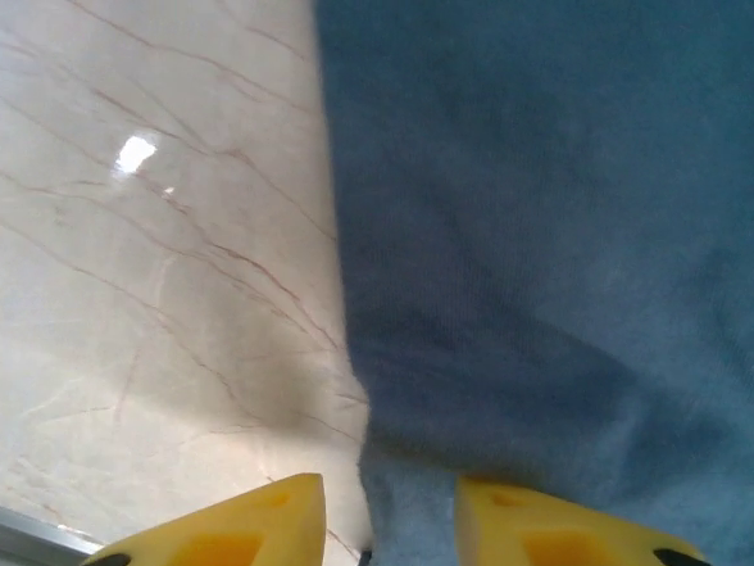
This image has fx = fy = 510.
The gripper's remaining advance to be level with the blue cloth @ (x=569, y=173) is 1.1 centimetres.
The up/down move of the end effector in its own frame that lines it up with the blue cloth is 5.7 centimetres up.
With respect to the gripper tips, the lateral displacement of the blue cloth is 2.8 centimetres to the right.
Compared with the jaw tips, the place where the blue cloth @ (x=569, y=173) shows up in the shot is higher.
